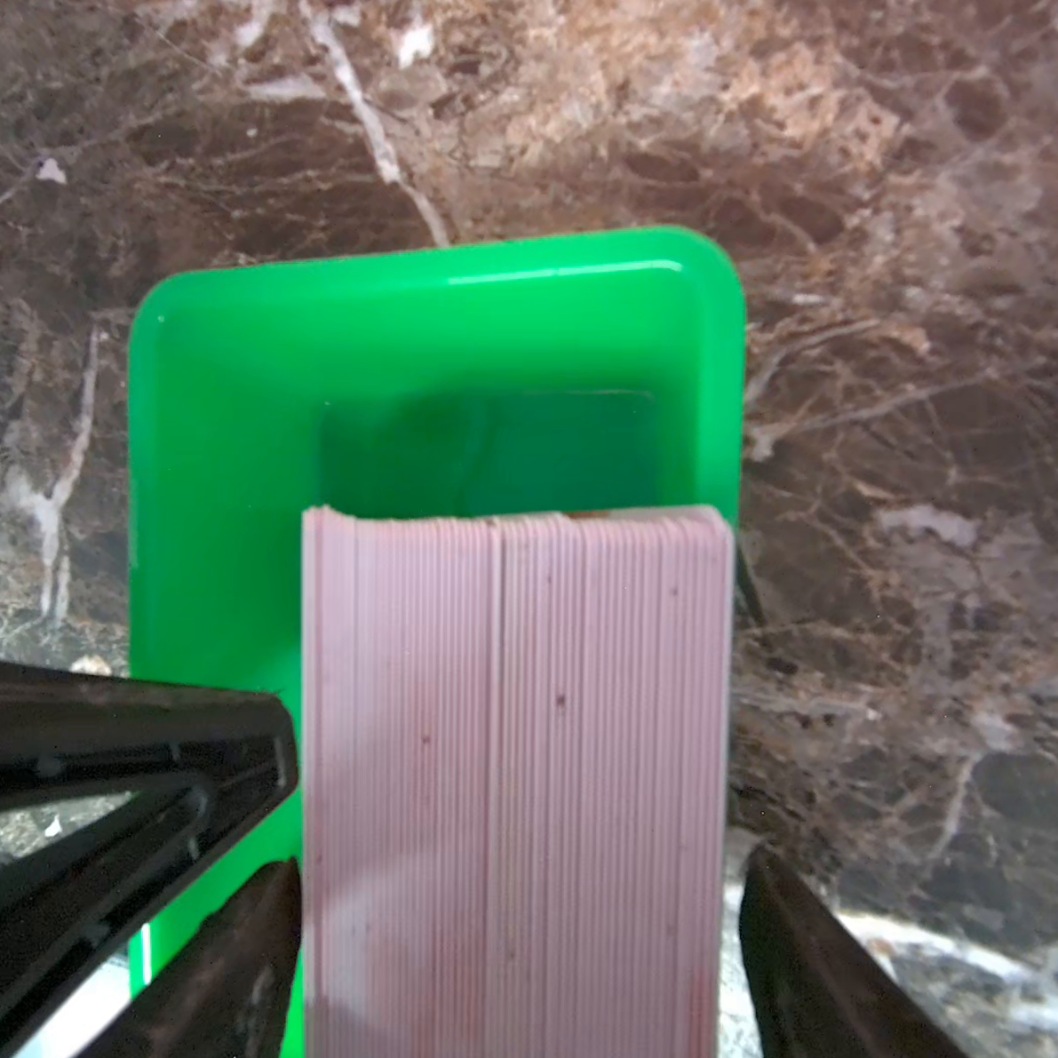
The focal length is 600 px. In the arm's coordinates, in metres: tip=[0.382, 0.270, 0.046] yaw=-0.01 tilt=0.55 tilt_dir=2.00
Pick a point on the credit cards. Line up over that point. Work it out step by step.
Credit cards: pixel (515, 784)
Spot straight below the gripper: (518, 890)
Error right in the image ≈ 0.005 m
Error up in the image ≈ 0.022 m
Image right, in the arm's axes = (cos(yaw), sin(yaw)) = (cos(-0.01), sin(-0.01)) = (1.000, -0.010)
Image up, in the arm's axes = (-sin(yaw), cos(yaw)) = (0.010, 1.000)
Move = error right × image right + error up × image up = 0.005 × (1.000, -0.010) + 0.022 × (0.010, 1.000) = (0.005, 0.022) m
Target = tip + move = (0.382, 0.270) + (0.005, 0.022) = (0.387, 0.292) m
Length of the move = √(0.005² + 0.022²) = 0.023 m
Lined up before the move (within 0.02 m)? 0.023 ≥ 0.02, so no
